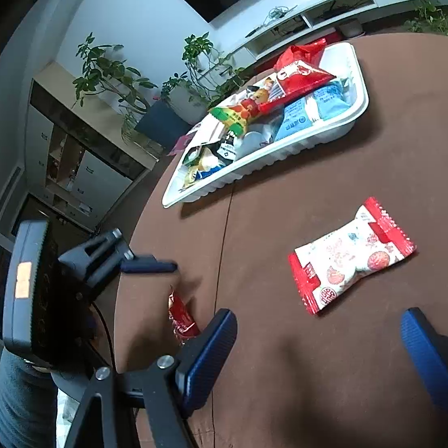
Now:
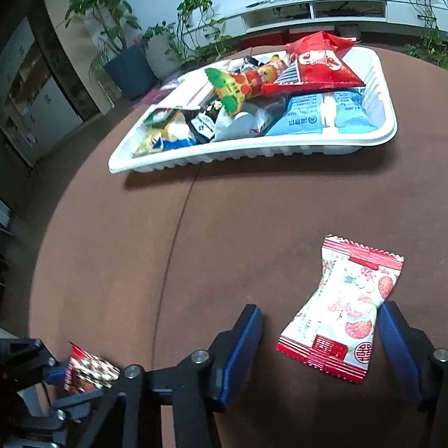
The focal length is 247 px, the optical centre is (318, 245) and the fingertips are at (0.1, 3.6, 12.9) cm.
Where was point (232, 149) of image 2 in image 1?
[249, 161]
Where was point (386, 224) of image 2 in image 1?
[379, 181]
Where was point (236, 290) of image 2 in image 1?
[271, 265]
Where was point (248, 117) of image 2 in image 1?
[254, 134]
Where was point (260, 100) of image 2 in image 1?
[264, 118]
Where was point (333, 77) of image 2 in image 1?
[309, 80]
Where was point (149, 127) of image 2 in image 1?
[188, 166]
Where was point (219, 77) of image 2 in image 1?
[222, 112]
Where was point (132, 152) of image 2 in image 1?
[180, 188]
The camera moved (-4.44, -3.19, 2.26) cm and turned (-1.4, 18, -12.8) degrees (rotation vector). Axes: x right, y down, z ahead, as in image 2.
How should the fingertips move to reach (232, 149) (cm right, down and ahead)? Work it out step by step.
Match in image 1: (249, 161)
Lens distortion: too large to triangulate
Estimated depth ≈ 16.3 cm
Right of the camera ≈ -6.3 cm
Down from the camera ≈ -7.0 cm
Offset = (right, down, depth) - fingertips = (-6.3, -7.0, 16.3) - (0.1, 3.6, 12.9) = (-6.4, -10.6, 3.4) cm
Is that point where the fingertips would close? no
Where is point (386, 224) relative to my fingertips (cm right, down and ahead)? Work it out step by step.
Match in image 1: (379, 181)
Lens distortion: small
Without the rotation = (379, 181) rotated by (1.4, -18, 12.8) degrees = (314, 183)
Disparity in x = 314 - 386 = -72 px
Pixels from centre = 314 - 318 = -4 px
Depth = (focal length × move right - pixels from centre × move ahead) / disparity = (247 × (-4.44) - (-4) × 2.26) / (-72) = (-1096.68 - (-9.04)) / (-72) = -1087.64 / (-72) = 15.1 cm
Right of the camera = (x - centre x) × depth / focal length = (386 - 318) × 15.1 / 247 = 4.2 cm
Down from the camera = (y - centre y) × depth / focal length = (224 - 245) × 15.1 / 247 = -1.3 cm
Offset = (right, down, depth) - fingertips = (4.2, -1.3, 15.1) - (0.1, 3.6, 12.9) = (4.1, -4.9, 2.2) cm
Is that point where the fingertips would close? no
